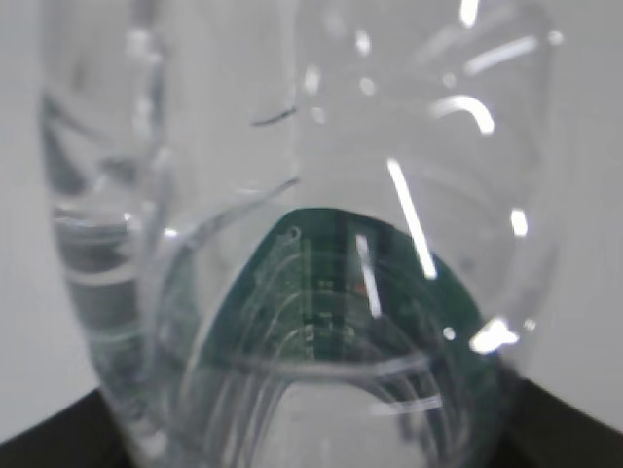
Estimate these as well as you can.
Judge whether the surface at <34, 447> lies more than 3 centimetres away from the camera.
Yep

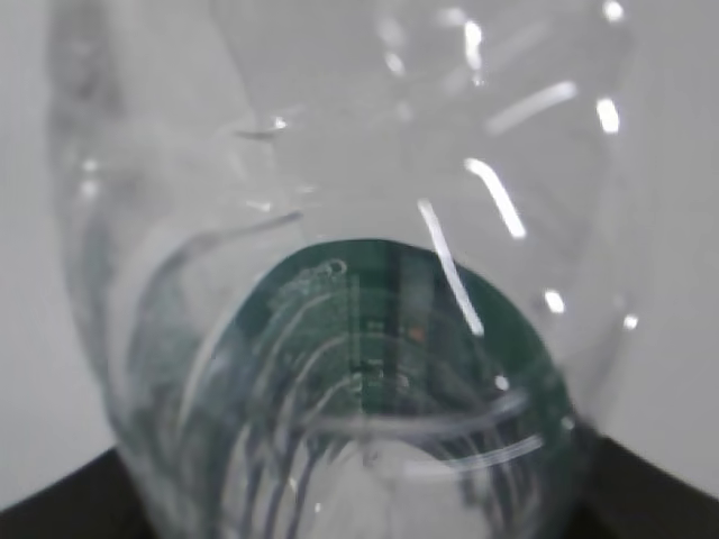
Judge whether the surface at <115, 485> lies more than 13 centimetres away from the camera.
Nope

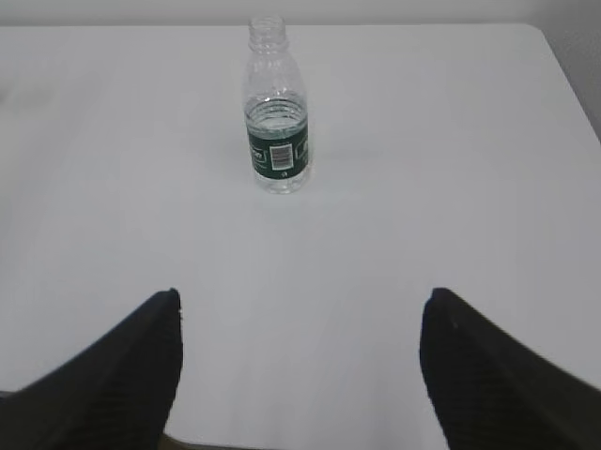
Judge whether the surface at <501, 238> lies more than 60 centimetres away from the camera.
Nope

